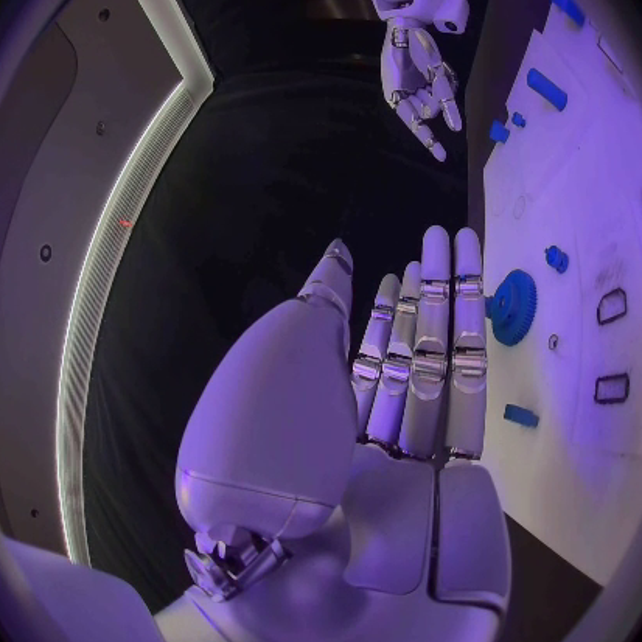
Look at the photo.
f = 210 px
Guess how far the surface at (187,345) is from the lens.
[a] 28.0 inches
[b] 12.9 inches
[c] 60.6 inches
a
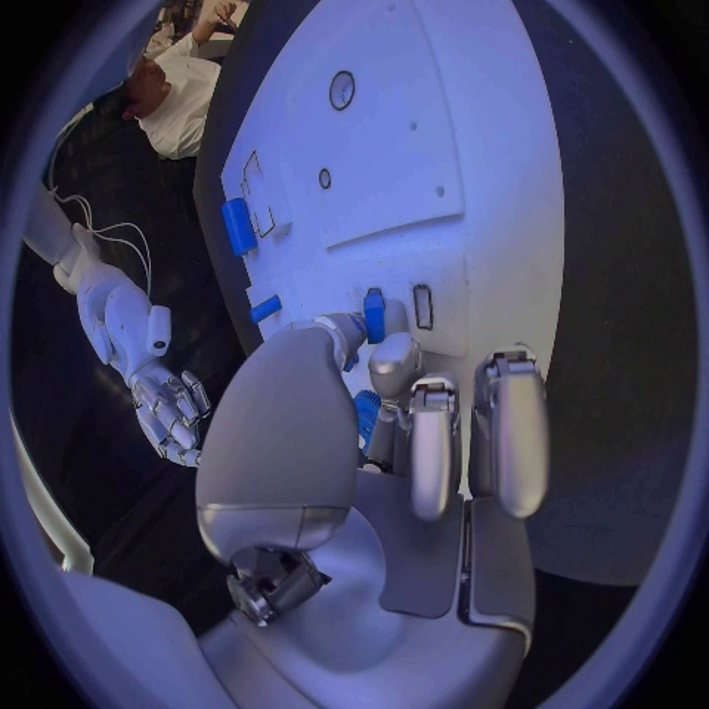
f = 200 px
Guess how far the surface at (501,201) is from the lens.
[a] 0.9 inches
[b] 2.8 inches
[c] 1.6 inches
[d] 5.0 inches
b
